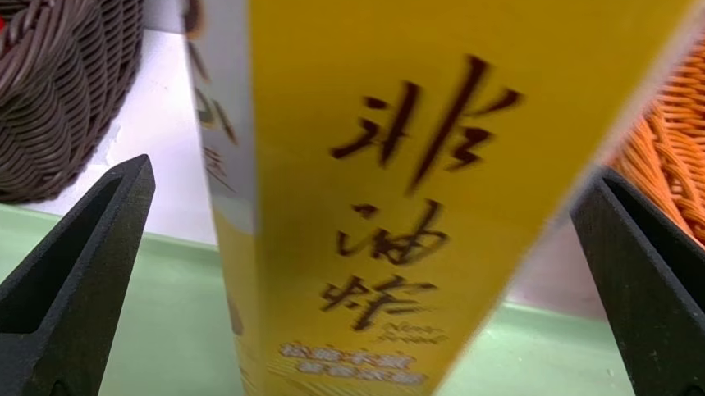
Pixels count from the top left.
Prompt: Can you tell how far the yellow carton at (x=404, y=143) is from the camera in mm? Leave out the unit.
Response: 63

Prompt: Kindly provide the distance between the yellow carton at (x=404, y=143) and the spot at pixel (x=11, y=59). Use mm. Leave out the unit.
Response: 161

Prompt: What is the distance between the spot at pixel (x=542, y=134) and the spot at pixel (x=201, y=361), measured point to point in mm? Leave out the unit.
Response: 183

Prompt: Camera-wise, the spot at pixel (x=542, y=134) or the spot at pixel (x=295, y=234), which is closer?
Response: spot at pixel (x=542, y=134)

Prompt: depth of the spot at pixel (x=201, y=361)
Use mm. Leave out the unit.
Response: 207

